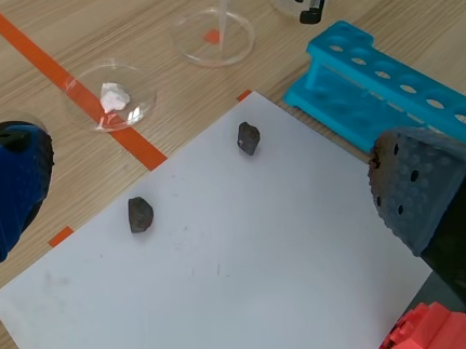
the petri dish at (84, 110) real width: 8.9cm.
